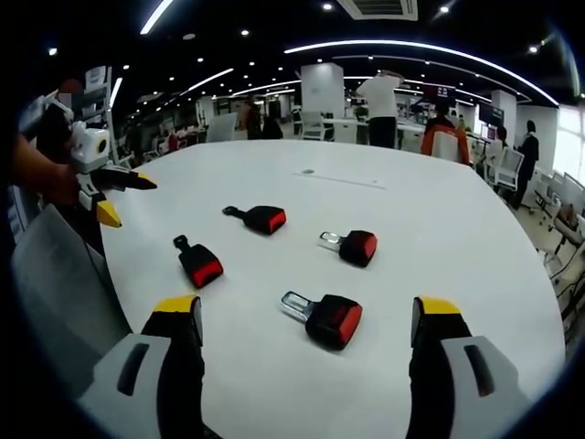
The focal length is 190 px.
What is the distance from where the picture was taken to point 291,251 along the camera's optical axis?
0.305 meters

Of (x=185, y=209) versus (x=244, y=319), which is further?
(x=185, y=209)

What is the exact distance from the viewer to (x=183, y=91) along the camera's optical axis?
4.834m

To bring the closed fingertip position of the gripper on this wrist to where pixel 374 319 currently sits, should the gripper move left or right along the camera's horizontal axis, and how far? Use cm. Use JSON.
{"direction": "right", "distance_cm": 8.4}

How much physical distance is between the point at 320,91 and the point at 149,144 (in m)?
5.242

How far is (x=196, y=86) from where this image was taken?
16.119 feet

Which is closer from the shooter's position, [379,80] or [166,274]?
[166,274]

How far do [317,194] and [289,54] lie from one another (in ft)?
19.100

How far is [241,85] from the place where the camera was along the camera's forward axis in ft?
18.331

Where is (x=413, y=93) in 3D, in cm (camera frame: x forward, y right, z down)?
(396.2, 326.3, -339.1)

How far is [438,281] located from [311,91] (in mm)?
5918

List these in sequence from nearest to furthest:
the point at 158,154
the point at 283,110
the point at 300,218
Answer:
the point at 300,218
the point at 158,154
the point at 283,110

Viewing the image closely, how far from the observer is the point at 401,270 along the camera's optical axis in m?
0.249

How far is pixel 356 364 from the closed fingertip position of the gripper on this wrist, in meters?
0.106

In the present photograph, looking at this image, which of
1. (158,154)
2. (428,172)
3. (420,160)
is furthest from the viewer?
(158,154)

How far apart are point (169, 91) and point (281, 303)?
7.535 metres

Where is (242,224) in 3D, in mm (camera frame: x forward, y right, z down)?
(383, -113, 22)

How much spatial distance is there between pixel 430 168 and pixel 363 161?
31.7 centimetres

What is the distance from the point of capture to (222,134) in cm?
157.0

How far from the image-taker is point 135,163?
3.447 metres

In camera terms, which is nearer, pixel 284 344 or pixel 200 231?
pixel 284 344

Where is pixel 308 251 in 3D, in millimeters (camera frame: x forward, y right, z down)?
(303, 16, 61)

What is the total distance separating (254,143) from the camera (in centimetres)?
131.2

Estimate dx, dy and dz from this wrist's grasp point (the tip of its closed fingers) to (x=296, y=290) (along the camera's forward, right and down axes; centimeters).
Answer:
(11.3, -0.6, 3.9)

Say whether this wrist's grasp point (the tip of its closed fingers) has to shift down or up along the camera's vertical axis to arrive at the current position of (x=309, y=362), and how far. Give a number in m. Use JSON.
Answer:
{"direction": "down", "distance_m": 0.088}

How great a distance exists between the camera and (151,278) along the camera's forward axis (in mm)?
246

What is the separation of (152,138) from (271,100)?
415.1 centimetres
